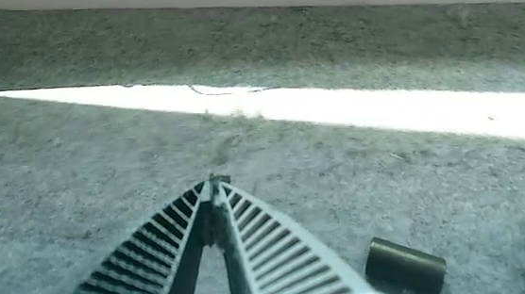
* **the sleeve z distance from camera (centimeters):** 20.1
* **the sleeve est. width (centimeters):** 2.1
